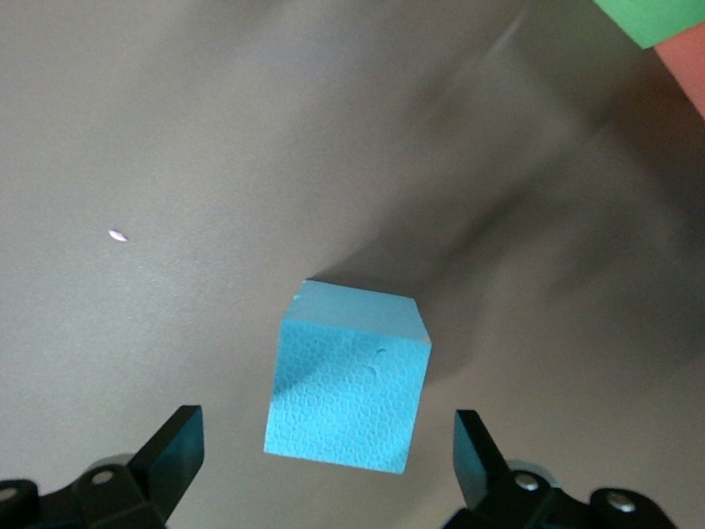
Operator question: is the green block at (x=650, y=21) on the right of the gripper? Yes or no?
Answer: yes
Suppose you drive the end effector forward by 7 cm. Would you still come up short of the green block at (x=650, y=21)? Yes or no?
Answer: no
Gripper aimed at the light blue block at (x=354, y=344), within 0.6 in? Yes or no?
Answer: no
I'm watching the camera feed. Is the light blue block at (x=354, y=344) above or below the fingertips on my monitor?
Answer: above
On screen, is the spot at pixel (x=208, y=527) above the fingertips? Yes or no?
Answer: no
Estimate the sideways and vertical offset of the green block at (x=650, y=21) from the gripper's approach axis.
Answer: right by 13.4 cm / up by 16.5 cm
